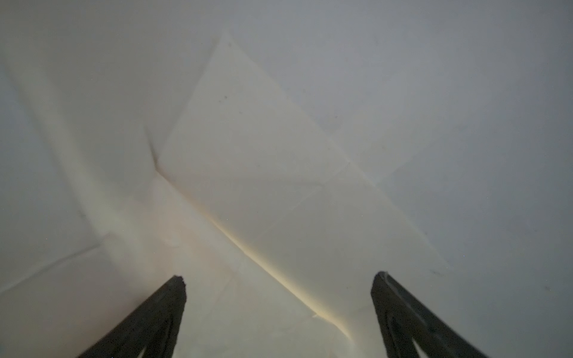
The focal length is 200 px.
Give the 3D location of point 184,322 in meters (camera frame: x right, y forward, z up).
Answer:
(-0.079, 0.167, -0.117)

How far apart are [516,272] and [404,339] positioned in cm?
6.4

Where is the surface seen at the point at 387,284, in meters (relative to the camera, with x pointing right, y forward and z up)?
(0.048, 0.087, -0.046)

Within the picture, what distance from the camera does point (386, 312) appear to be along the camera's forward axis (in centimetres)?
8.6

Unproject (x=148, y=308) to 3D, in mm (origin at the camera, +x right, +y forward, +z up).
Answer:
(-47, 73, -46)

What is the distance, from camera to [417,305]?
7.3cm

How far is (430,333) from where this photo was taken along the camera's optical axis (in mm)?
60

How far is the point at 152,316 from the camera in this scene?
7.1cm

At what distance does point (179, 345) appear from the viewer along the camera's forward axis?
17.1 centimetres

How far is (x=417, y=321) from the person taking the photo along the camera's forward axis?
0.220 ft

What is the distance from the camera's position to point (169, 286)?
0.085m

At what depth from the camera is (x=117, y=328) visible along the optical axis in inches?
2.54

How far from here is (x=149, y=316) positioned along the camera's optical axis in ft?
0.231
